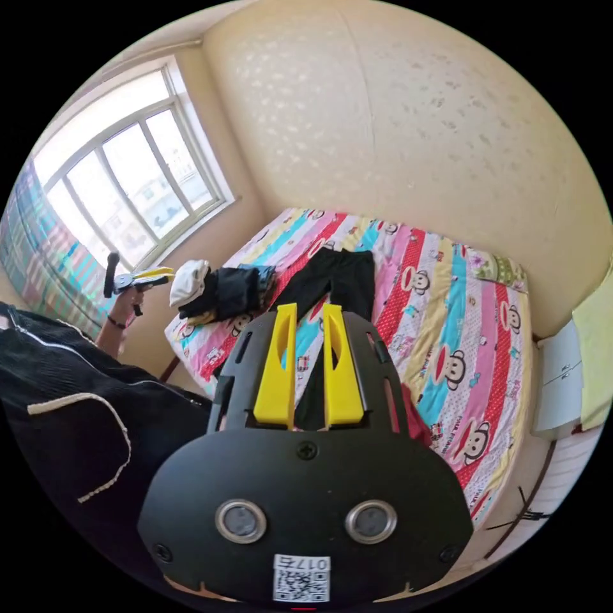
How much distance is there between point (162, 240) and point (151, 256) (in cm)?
17.3

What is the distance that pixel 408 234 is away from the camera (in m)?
1.027

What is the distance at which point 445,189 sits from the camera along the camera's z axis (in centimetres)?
71.9

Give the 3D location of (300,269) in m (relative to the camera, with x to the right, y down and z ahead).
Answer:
(-0.045, -0.260, 1.049)

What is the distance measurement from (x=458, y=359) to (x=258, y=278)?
40.75 inches

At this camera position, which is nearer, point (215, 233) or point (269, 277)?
point (269, 277)

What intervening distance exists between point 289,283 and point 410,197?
965 millimetres

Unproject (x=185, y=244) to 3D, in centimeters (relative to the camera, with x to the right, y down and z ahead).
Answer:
(-104.0, -58.0, 124.8)

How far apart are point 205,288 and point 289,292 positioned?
458 millimetres

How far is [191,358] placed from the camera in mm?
860

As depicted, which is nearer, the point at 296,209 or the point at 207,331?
the point at 207,331

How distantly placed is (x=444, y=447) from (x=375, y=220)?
4.567ft

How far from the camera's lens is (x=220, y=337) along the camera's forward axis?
2.982ft

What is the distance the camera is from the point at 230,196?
4.711ft

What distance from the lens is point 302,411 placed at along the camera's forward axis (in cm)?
62.5

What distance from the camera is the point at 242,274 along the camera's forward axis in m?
0.924

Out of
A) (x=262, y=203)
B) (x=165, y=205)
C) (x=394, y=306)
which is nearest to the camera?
(x=394, y=306)

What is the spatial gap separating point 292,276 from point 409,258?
2.306ft

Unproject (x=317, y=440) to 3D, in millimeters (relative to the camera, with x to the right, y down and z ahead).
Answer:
(3, 39, 47)

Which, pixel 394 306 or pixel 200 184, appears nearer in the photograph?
pixel 394 306

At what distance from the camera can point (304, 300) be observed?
0.891m

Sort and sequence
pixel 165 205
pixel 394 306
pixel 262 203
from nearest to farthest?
pixel 394 306
pixel 165 205
pixel 262 203

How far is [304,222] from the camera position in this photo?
1.343 m
